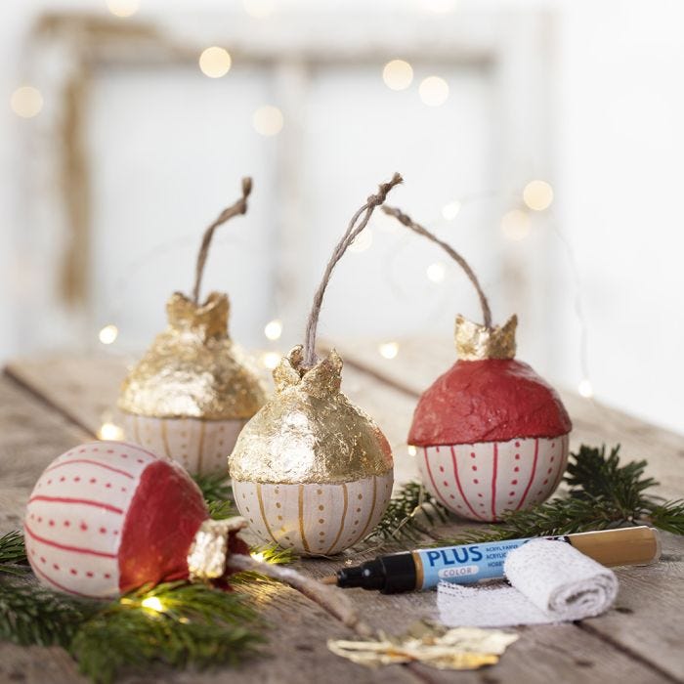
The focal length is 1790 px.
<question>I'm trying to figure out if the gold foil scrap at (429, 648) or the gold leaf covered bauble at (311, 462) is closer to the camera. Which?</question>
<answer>The gold foil scrap.</answer>
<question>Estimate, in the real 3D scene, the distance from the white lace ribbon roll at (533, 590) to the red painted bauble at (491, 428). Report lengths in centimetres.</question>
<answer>13.8 cm.</answer>
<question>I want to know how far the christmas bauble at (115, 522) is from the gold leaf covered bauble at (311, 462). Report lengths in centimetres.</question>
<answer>10.2 cm.</answer>
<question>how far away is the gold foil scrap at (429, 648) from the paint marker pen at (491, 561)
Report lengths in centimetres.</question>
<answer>8.2 cm.</answer>
